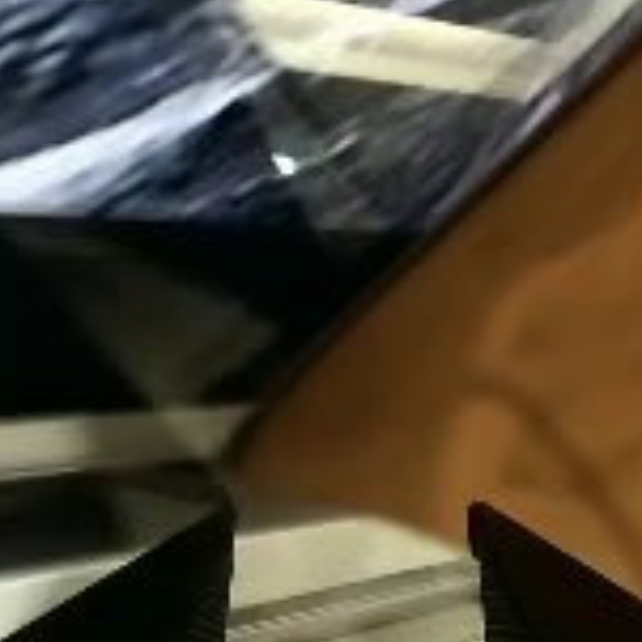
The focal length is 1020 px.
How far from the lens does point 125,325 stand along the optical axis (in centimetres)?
20.7

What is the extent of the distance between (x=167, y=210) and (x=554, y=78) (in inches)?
3.44

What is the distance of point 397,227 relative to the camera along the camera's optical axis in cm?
22.5

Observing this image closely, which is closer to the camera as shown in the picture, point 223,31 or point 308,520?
point 223,31

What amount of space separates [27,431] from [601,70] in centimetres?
14.3

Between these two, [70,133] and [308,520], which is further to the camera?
[308,520]

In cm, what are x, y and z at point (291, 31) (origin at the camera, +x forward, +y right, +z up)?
(18.1, -0.5, 5.1)

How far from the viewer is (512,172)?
0.754ft

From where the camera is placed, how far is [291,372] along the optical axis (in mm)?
235

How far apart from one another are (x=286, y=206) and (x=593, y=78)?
0.074m

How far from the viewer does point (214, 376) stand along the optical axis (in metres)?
0.227

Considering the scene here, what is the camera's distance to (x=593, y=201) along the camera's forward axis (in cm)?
24.7

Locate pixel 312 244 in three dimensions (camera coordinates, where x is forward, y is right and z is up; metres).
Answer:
(0.217, -0.002, 0.016)

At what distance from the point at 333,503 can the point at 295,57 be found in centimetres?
11.0

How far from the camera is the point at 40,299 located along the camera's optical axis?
0.193 meters

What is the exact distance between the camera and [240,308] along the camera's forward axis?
219 millimetres

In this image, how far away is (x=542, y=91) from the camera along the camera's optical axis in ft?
0.718

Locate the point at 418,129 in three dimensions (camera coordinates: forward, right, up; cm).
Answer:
(21.0, 2.0, 3.9)

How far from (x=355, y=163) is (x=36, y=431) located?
84 mm
